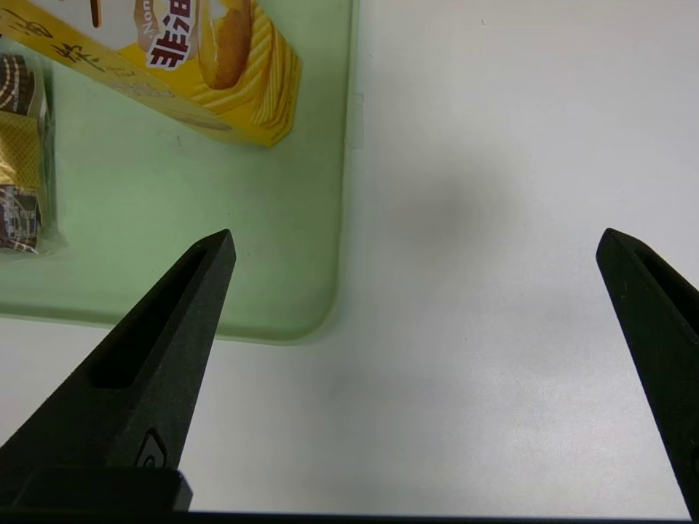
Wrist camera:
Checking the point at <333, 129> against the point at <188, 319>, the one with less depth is the point at <188, 319>.
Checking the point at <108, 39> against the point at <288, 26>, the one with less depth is the point at <108, 39>.
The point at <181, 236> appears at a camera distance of 29.0cm.
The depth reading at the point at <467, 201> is 25.3cm.
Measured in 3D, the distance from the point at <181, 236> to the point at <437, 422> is 18.4cm.
